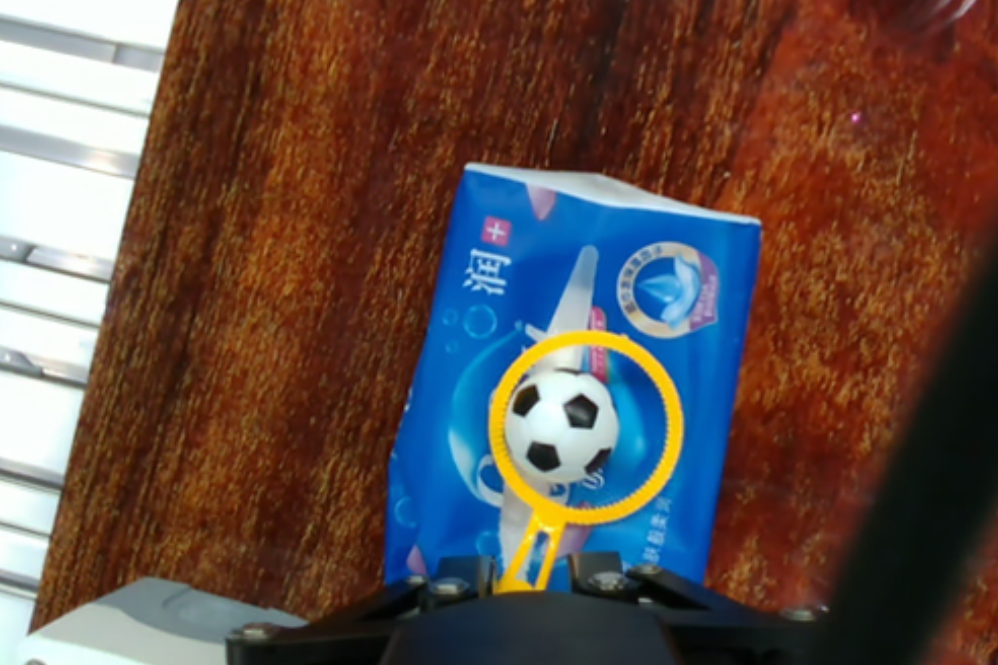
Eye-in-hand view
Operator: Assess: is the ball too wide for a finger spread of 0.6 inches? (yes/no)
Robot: yes
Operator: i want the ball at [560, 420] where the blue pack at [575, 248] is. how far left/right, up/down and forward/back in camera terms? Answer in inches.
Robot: 0 right, 2 up and 1 forward
